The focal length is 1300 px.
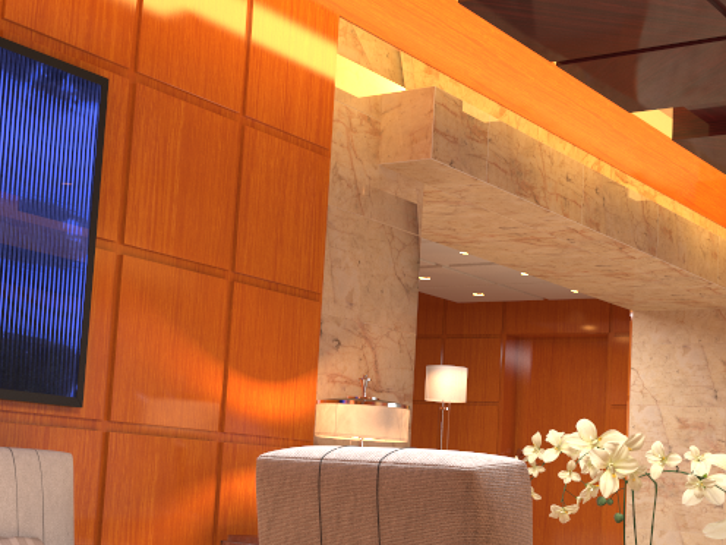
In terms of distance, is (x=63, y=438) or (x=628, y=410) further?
(x=628, y=410)

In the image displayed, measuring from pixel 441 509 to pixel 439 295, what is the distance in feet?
41.2

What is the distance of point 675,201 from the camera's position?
11.7 m

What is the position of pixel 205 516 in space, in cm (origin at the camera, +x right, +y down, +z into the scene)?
(-76, 118, 618)

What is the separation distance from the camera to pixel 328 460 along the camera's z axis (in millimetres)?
2003

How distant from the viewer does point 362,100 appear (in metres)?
7.56

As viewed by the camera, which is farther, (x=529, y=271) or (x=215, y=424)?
(x=529, y=271)

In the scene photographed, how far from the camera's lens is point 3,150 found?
5.16m

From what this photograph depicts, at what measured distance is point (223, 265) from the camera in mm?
6373

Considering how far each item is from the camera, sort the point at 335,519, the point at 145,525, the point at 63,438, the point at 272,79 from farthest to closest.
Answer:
the point at 272,79 → the point at 145,525 → the point at 63,438 → the point at 335,519

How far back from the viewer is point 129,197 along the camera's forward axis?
19.1 feet

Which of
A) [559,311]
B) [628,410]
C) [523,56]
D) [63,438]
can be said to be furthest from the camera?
[559,311]

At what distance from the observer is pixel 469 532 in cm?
175

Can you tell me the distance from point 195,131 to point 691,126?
13.1 feet

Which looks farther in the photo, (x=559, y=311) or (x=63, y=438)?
(x=559, y=311)

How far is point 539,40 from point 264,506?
5.32 m

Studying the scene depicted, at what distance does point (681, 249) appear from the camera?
10719 mm

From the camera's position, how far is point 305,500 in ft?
6.69

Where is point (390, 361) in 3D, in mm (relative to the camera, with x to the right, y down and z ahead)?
(156, 525, 7704)

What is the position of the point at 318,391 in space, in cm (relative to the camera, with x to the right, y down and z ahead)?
(-25, 65, 708)

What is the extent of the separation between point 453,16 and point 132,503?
411 centimetres

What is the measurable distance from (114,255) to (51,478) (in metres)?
1.17

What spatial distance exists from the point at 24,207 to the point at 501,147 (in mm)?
3743
